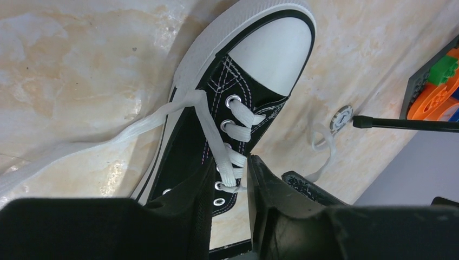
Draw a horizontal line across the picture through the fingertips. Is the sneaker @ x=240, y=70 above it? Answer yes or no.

Yes.

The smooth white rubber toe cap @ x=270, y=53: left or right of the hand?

The smooth white rubber toe cap @ x=270, y=53? right.

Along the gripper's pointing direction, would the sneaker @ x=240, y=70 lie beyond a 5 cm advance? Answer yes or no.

No.

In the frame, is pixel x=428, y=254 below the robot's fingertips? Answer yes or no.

Yes.

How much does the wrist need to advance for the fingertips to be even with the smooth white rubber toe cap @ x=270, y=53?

Approximately 4.0 cm.

